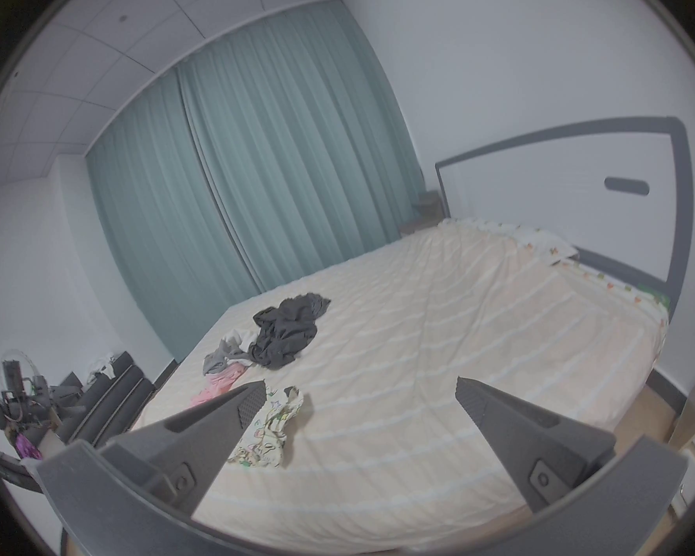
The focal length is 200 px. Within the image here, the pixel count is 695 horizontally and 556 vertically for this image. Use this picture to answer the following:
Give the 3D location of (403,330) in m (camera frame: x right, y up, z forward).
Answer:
(0.166, -0.156, 0.575)

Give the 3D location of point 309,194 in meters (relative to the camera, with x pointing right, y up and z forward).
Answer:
(-0.318, 0.691, 1.614)

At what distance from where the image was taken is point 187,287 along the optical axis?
1.733 m

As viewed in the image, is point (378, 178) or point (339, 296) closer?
point (339, 296)

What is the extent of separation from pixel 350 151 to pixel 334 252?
0.872 meters

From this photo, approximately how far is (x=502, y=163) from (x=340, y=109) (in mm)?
1352

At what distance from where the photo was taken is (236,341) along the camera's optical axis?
2.266 ft

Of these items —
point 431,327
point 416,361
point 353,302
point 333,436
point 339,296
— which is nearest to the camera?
point 333,436

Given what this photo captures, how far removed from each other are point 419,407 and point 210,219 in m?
1.986

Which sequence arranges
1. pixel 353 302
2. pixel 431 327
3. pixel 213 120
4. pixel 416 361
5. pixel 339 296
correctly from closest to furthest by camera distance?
pixel 416 361
pixel 431 327
pixel 353 302
pixel 339 296
pixel 213 120

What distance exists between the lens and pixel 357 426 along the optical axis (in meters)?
0.355

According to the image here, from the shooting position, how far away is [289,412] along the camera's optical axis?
1.275ft

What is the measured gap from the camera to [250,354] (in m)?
0.651

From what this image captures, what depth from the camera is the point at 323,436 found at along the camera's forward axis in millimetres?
358

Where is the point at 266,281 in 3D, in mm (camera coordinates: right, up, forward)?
(-748, -31, 1815)

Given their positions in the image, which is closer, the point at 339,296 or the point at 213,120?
the point at 339,296

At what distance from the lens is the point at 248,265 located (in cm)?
174.4

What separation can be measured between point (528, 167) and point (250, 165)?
1.846m

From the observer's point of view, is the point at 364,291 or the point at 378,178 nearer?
the point at 364,291

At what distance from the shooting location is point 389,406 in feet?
1.216

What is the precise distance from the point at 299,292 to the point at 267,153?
1.192 metres

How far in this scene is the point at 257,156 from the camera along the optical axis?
1462 millimetres

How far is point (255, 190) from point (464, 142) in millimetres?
1569
